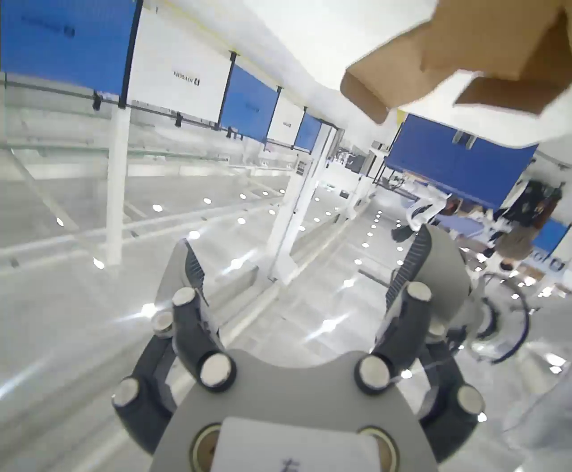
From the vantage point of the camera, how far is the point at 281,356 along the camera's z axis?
13.263ft

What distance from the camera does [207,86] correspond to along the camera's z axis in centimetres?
310.4

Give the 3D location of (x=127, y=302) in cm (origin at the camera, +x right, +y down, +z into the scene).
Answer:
(-261.3, 119.0, 311.3)

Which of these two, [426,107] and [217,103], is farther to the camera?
[217,103]

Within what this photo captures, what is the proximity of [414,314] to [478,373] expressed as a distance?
592.8 cm

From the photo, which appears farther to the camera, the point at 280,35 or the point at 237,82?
the point at 237,82

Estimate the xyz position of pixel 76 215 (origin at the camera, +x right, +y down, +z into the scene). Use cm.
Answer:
(-371.5, -17.1, 329.2)

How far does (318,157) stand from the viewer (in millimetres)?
5462

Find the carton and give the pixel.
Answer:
[447, 58]

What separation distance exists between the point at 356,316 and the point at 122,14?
615.0cm

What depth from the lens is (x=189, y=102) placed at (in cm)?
295.5

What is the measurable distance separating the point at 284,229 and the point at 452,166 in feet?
14.263

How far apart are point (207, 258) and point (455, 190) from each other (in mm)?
4556

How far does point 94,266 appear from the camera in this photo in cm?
308.4

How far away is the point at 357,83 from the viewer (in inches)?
8.32

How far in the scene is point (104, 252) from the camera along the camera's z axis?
3.246 metres

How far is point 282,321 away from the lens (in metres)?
4.641

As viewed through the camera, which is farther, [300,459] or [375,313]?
[375,313]
